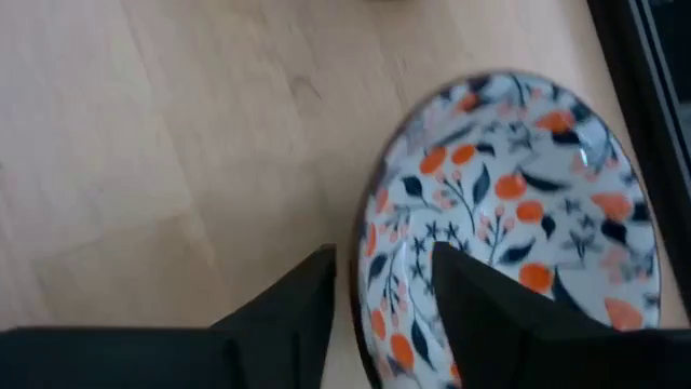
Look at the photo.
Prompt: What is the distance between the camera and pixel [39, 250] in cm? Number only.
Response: 10.4

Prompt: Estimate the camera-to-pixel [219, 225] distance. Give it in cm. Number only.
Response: 12.6

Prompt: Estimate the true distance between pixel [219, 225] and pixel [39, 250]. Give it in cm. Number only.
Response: 5.2

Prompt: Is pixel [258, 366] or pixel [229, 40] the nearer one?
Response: pixel [258, 366]

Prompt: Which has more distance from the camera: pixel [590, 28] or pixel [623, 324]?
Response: pixel [590, 28]

